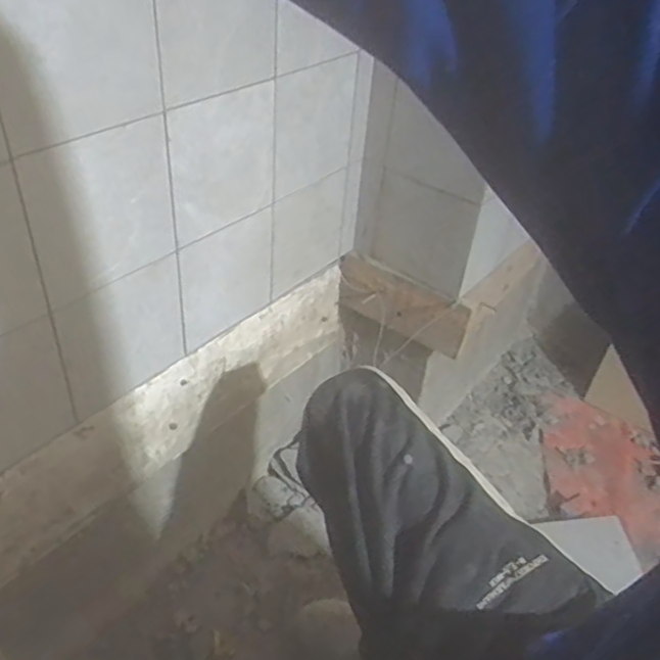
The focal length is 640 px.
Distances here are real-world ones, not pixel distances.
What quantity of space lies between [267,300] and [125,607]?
475 mm

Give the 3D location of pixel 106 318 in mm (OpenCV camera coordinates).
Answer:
(-221, -12, 637)

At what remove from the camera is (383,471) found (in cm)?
62.4

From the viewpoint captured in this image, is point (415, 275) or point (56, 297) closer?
point (56, 297)

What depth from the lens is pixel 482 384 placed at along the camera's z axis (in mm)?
1222

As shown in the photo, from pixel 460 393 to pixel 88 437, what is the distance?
0.701 meters

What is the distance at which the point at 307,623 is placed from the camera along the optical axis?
0.857m

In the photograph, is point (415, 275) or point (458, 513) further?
point (415, 275)

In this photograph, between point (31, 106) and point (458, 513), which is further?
point (458, 513)

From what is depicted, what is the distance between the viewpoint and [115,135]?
549mm

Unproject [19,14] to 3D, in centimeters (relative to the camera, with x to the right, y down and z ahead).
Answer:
(-21.7, -22.0, 45.0)

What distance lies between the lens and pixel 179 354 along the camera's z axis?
0.745 metres

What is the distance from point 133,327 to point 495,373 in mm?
788

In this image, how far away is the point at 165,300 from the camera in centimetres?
69.1

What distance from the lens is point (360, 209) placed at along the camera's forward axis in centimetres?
88.2

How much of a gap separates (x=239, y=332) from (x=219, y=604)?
39.3 centimetres

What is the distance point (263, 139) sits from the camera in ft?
2.262

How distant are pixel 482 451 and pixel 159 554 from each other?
22.42 inches

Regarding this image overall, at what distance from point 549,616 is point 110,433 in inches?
18.78

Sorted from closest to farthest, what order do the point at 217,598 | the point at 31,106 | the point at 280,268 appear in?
the point at 31,106 < the point at 280,268 < the point at 217,598

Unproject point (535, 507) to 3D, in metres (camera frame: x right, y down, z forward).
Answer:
(0.337, 0.290, 1.054)

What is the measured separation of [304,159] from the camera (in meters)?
0.754

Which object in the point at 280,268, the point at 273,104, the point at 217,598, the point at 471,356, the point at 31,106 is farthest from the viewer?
the point at 471,356
